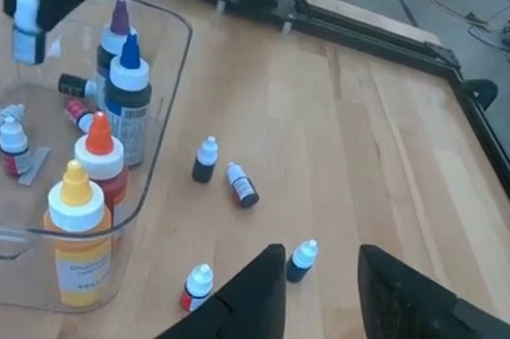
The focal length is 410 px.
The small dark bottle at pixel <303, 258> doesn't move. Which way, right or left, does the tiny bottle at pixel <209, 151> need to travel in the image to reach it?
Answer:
Right.
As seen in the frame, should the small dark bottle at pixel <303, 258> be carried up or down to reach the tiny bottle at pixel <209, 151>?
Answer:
Up.
